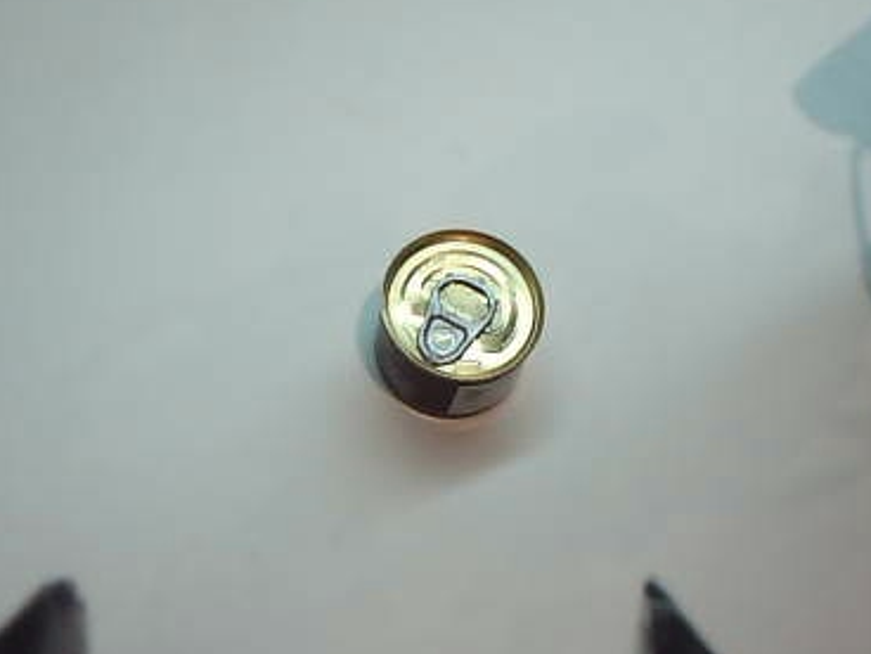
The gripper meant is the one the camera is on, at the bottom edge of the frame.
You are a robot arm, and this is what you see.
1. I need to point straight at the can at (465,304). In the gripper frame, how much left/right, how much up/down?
right by 0.009 metres, then down by 0.113 metres
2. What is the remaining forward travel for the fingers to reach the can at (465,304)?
0.212 metres
